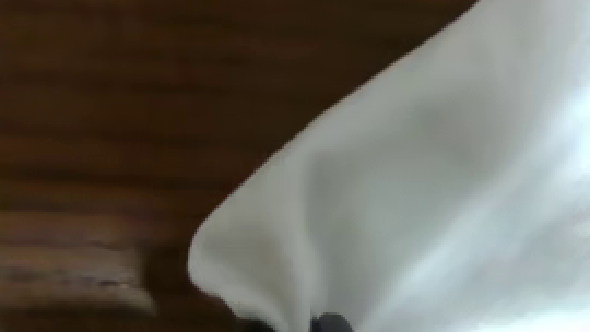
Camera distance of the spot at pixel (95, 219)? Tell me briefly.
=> 4.5 inches from the camera.
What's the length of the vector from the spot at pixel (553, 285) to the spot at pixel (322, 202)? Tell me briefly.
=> Looks like 1.7 inches.
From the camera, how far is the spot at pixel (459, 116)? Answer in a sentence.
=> That's 4.4 inches.
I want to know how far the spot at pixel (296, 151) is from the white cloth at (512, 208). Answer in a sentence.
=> I'd say 1.4 inches.
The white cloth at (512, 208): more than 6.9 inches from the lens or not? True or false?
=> false
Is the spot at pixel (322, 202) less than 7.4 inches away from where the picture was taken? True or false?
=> true
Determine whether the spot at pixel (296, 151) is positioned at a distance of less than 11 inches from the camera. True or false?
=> true
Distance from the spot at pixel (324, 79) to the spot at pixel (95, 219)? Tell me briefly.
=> Somewhere around 1.7 inches.
